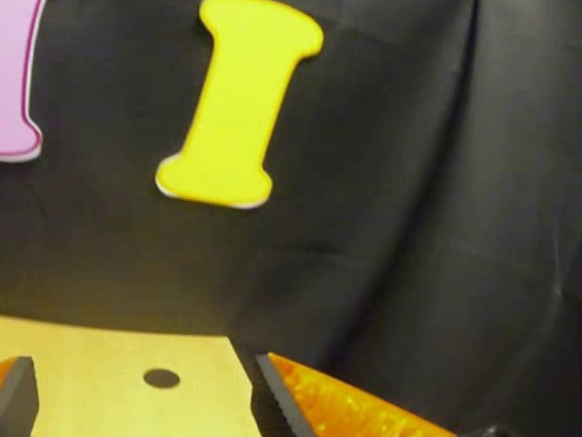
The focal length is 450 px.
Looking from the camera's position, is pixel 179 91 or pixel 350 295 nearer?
pixel 179 91

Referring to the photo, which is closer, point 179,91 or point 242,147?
point 179,91

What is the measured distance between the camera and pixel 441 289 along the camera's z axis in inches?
25.43

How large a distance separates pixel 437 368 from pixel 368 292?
0.678ft

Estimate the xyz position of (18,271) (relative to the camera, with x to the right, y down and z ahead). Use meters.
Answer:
(-0.393, 0.100, 0.563)

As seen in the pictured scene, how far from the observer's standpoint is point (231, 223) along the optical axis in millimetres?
648

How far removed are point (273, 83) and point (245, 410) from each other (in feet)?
1.643

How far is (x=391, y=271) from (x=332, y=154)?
248 mm

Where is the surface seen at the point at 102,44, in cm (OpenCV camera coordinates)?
(-21.5, -23.7, 45.8)

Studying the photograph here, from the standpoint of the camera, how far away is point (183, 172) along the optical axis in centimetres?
57.7

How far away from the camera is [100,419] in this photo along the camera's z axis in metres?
0.463

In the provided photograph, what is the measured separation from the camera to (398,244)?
0.741 m

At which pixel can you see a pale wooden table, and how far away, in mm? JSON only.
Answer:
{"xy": [96, 356], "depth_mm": 589}

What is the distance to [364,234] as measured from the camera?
2.440 ft

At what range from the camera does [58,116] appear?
0.476 m

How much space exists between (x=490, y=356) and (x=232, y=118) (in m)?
0.527

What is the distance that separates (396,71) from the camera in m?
0.641

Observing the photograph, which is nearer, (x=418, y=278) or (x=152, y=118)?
(x=152, y=118)
